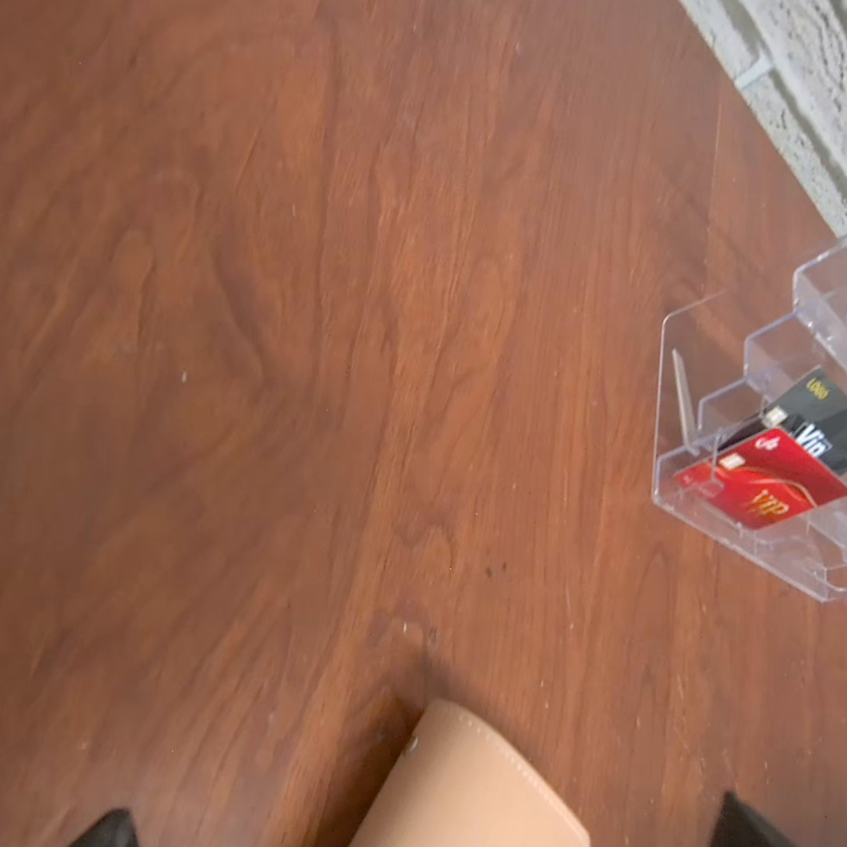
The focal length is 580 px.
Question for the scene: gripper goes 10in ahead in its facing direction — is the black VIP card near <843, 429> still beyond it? nope
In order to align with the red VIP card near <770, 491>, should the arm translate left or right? Hmm, right.
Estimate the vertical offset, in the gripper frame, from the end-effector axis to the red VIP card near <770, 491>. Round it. Move the gripper 5cm down.
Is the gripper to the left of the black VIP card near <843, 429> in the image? yep
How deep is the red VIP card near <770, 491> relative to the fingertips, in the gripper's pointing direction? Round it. Estimated 21cm.
